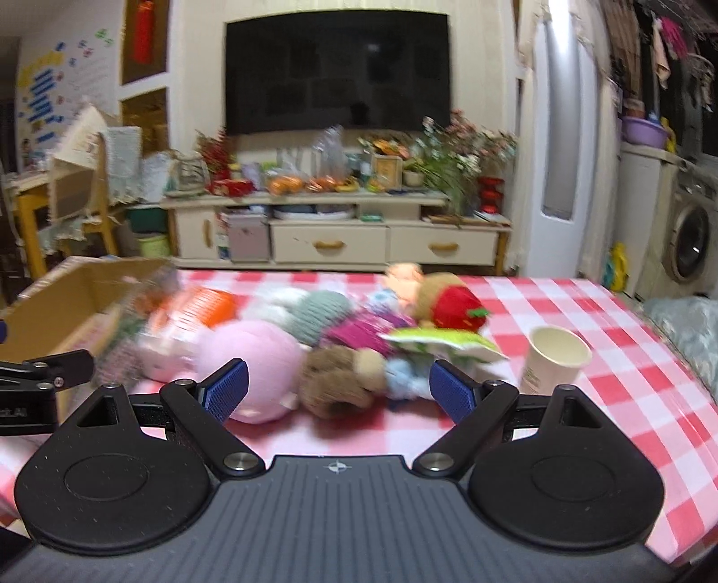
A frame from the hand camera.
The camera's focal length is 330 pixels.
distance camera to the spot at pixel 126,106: 4.9 feet
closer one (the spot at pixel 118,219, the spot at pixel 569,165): The spot at pixel 569,165
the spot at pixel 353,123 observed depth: 4.6 feet
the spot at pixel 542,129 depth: 3.5 feet
